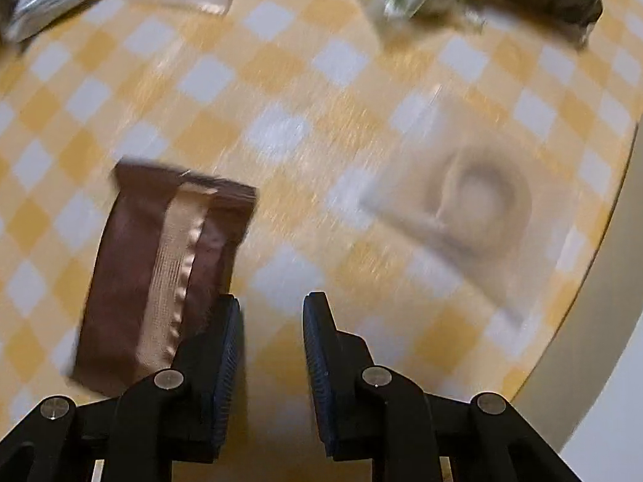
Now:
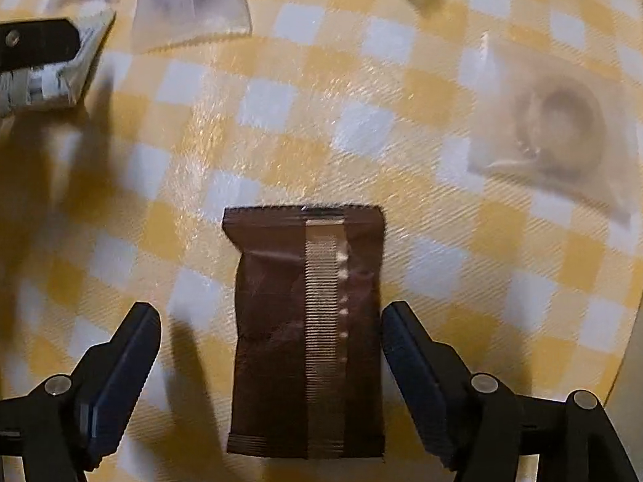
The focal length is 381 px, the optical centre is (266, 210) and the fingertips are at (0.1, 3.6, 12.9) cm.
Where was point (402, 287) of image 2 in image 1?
[250, 285]
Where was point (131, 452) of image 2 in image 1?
out of view
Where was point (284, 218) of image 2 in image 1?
[166, 174]
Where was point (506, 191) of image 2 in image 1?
[391, 238]
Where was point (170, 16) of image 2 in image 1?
out of view
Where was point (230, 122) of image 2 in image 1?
[169, 84]
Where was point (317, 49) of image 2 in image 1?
[272, 48]
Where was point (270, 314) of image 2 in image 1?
[126, 256]
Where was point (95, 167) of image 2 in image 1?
[52, 83]
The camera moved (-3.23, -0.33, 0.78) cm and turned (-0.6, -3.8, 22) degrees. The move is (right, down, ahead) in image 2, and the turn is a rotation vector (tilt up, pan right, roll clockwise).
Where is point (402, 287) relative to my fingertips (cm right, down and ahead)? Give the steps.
Same point in image 1: (250, 285)
Lens distortion: too large to triangulate
Estimated depth ~ 11.7 cm
Right of the camera ~ 4.5 cm
Down from the camera ~ 2.5 cm
Offset = (right, down, depth) - fingertips = (4.5, 2.5, 11.7) - (0.1, 3.6, 12.9) = (4.4, -1.1, -1.2) cm
Between the fingers? maybe
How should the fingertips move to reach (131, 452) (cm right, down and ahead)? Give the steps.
Same point in image 1: out of view, so can't triangulate
Estimated depth ~ 13.8 cm
Right of the camera ~ -6.1 cm
Down from the camera ~ 10.9 cm
Offset = (right, down, depth) - fingertips = (-6.1, 10.9, 13.8) - (0.1, 3.6, 12.9) = (-6.2, 7.3, 0.9) cm
Between the fingers? no
